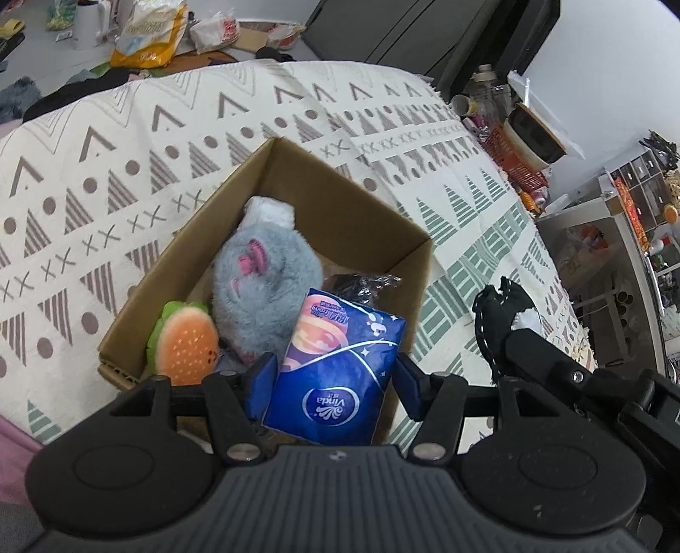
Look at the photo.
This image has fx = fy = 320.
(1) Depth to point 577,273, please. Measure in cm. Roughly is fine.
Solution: It's about 79 cm away.
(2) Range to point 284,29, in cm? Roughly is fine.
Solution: The depth is 107 cm.
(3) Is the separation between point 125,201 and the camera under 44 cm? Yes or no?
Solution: Yes.
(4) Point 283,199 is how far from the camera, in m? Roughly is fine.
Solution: I'd estimate 0.26 m.
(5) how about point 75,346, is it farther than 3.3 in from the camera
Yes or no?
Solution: Yes.
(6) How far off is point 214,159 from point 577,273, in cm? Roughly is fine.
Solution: I get 102 cm.
